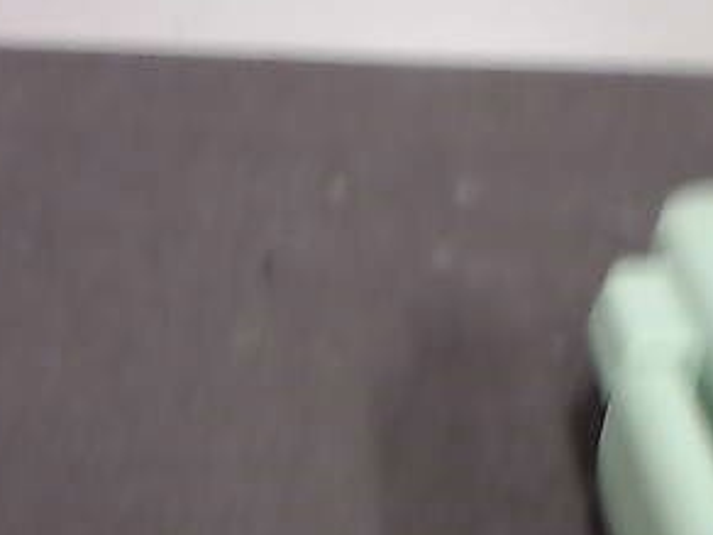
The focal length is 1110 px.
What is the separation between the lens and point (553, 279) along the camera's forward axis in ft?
1.56

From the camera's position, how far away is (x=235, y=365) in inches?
16.50

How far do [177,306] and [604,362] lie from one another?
20.0 centimetres

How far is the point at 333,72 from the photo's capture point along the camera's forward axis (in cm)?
69.4

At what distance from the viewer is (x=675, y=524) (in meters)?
0.24

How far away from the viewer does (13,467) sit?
370 mm

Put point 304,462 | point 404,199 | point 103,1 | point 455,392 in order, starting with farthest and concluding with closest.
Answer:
1. point 103,1
2. point 404,199
3. point 455,392
4. point 304,462

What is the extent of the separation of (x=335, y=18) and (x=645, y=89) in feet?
0.64

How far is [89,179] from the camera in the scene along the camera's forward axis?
0.55m

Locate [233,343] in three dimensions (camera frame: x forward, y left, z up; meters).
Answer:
(0.432, 0.046, -0.029)

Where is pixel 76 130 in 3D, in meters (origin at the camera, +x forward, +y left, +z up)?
(0.605, 0.140, 0.068)

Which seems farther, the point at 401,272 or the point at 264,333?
the point at 401,272

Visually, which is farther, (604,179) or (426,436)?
(604,179)

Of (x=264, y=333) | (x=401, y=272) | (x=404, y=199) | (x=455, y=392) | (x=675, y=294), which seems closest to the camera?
(x=675, y=294)

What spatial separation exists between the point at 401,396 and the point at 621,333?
11.6cm

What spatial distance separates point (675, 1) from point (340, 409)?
1.407 ft

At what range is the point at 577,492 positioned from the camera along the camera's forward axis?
35.5 centimetres

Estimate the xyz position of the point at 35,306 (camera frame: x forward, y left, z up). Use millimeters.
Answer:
(454, 122, -16)

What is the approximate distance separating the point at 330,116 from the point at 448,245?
15.9 cm

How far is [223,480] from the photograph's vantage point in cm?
36.4

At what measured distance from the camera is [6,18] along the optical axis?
27.71 inches

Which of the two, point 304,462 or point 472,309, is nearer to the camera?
point 304,462
